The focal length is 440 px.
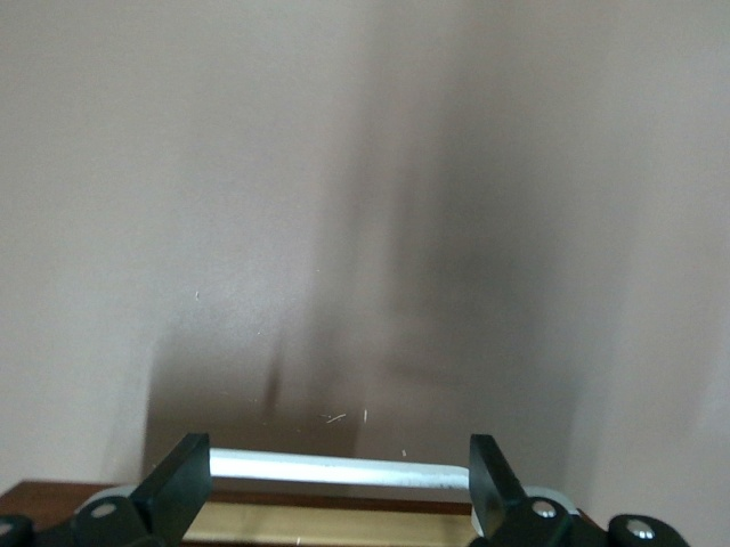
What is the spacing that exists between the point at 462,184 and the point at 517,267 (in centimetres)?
8.4

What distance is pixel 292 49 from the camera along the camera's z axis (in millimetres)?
341

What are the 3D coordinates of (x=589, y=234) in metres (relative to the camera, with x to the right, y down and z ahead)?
(0.190, -0.038, 0.379)

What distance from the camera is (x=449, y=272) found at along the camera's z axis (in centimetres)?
36.6

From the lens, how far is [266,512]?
0.699 feet

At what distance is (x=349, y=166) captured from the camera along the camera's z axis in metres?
0.351

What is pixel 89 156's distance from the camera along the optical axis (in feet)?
1.077

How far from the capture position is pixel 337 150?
349mm

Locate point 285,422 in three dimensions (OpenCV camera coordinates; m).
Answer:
(-0.067, 0.116, 0.356)

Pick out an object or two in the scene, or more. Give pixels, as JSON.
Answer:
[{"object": "handle bar", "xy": [342, 468]}]

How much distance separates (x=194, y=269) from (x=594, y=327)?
0.339 m

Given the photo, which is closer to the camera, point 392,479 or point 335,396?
point 392,479

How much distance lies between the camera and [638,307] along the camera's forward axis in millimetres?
387

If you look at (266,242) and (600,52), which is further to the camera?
(600,52)

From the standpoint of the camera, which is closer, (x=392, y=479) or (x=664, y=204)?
(x=392, y=479)

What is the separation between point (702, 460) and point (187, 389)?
0.459 metres

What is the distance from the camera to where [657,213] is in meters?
0.386

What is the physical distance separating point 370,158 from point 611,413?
30.8 centimetres
